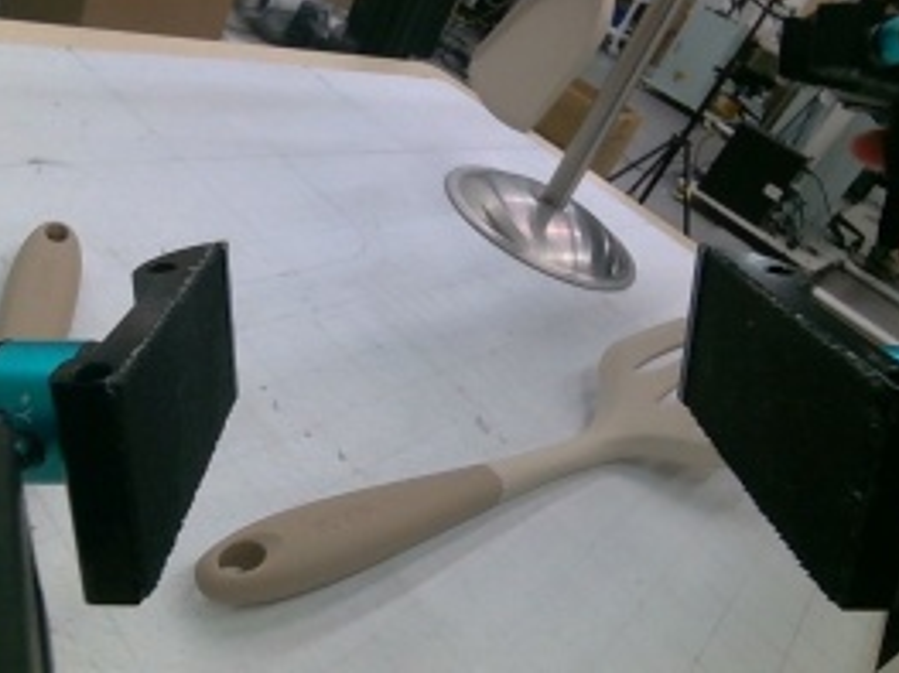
<question>Tell me how wide the handle @ (333, 538) is. I need it in mm. Return JSON.</question>
<answer>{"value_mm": 21}</answer>
<question>How far away does the handle @ (333, 538) sit from the point where this was shot? I need it in mm. Return JSON.</question>
<answer>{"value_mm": 210}</answer>
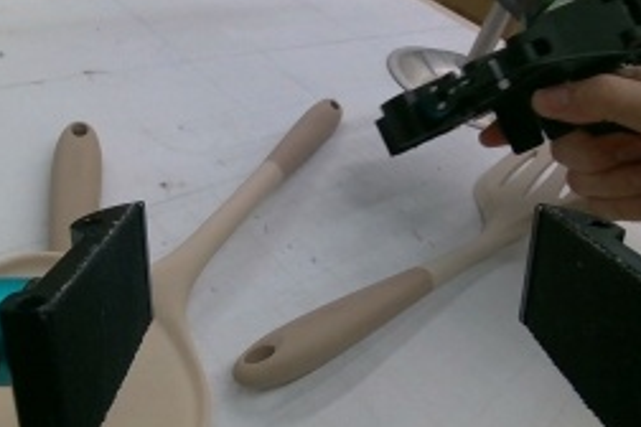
<question>Tell me how wide the wooden handle @ (309, 341) is. I need it in mm. Return JSON.</question>
<answer>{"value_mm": 19}</answer>
<question>How far away does the slotted spoon @ (522, 181) sit from the point where this was shot? I need it in mm. Return JSON.</question>
<answer>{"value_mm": 361}</answer>
